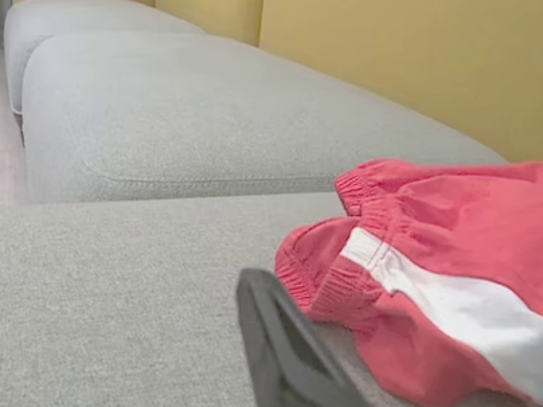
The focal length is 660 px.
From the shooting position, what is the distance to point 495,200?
1.269 feet

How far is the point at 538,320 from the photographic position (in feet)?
0.915

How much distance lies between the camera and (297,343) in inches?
3.60

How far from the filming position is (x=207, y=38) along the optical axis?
5.091 feet

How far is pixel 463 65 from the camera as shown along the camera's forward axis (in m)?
1.056

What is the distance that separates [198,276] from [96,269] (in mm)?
59

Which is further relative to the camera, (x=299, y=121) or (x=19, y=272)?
(x=299, y=121)

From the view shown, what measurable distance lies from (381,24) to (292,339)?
48.55 inches

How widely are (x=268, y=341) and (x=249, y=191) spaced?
0.636 m

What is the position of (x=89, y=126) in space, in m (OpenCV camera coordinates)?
(-0.225, -0.098, 0.804)

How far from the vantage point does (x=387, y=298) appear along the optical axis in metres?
0.297

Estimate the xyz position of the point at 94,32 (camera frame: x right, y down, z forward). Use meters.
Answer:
(-0.410, -0.404, 1.516)

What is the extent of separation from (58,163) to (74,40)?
731 mm

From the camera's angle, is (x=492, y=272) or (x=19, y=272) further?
(x=19, y=272)

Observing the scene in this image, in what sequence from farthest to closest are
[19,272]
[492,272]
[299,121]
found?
1. [299,121]
2. [19,272]
3. [492,272]

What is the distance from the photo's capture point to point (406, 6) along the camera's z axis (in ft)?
3.904

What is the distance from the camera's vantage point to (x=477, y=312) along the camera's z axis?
0.931ft

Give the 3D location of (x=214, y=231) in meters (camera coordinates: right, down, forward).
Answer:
(-0.038, 0.019, 0.443)

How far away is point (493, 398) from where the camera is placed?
1.023 ft

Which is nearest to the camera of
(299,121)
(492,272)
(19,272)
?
(492,272)

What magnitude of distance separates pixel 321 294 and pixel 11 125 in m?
1.948

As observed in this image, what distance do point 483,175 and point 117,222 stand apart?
227mm
